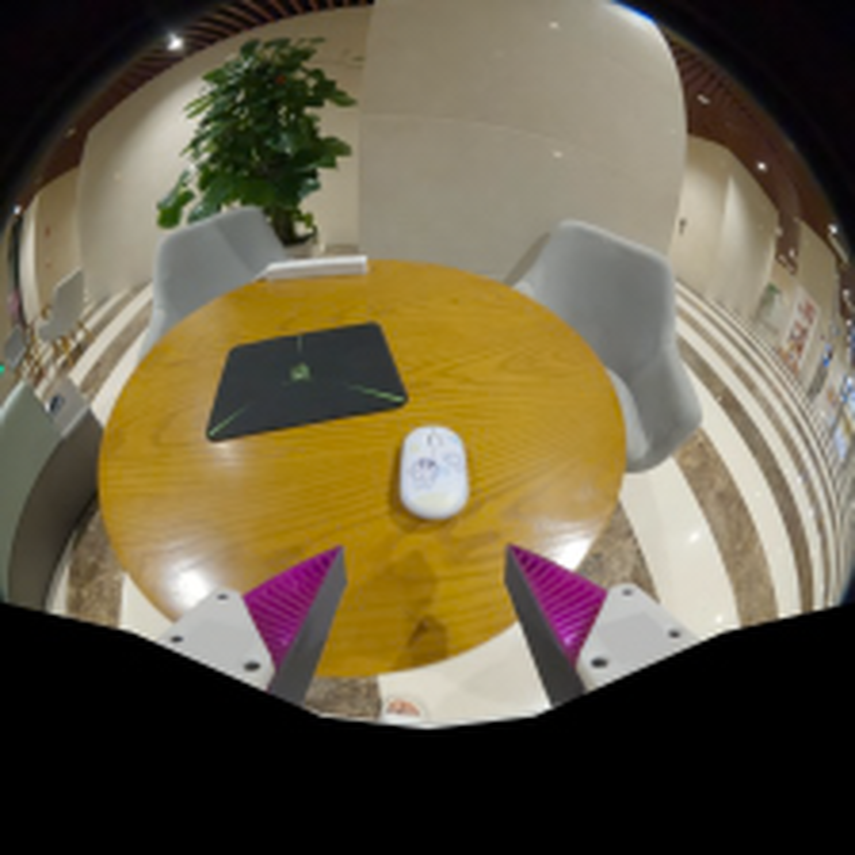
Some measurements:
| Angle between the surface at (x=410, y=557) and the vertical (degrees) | 90 |
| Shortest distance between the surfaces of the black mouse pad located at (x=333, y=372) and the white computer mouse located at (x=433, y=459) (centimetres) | 6.5 |
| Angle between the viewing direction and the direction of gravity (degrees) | 44 |
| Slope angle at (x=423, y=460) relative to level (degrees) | 7 |
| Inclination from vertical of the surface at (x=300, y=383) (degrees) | 88 |
